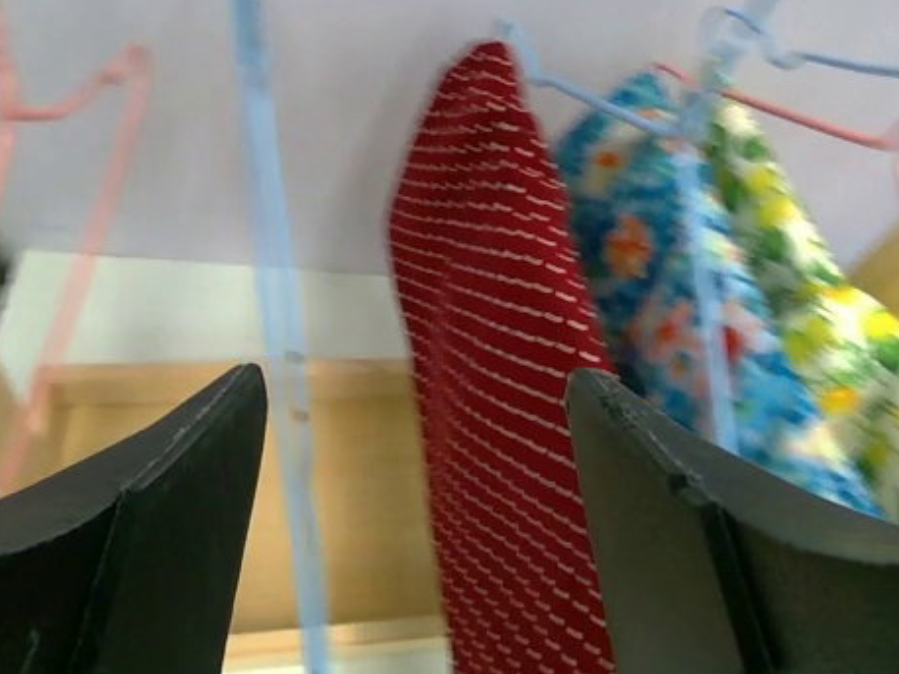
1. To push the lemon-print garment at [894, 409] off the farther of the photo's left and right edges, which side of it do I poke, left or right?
right
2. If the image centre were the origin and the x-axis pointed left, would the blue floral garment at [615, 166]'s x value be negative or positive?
negative
